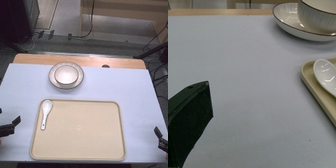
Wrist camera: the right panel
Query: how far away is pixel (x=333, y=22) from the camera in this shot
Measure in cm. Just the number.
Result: 26.5
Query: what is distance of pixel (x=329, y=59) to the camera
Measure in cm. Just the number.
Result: 25.0
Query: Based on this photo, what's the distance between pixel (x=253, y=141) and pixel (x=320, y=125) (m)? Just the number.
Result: 0.083
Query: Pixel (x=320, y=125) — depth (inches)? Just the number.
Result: 6.9
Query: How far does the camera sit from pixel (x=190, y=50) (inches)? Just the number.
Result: 10.8
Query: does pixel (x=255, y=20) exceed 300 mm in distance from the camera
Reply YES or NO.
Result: YES
